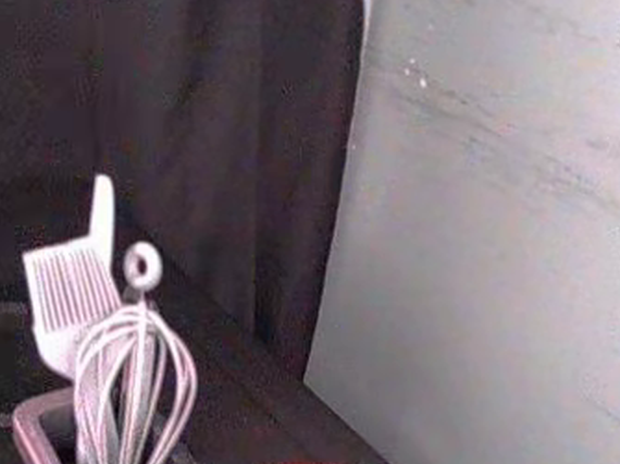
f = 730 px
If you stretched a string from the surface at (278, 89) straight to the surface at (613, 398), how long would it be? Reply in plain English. Measured point to point, the surface at (278, 89) and the surface at (613, 398) are 52.3 cm apart.
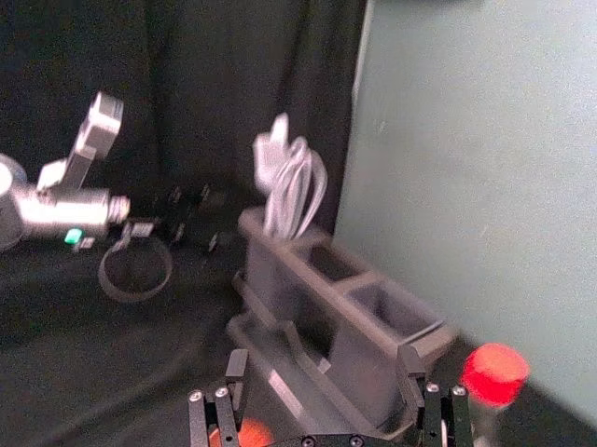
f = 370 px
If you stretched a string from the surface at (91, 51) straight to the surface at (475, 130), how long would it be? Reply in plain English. Measured point to point, the surface at (91, 51) and the surface at (475, 130) are 77.8 cm apart.
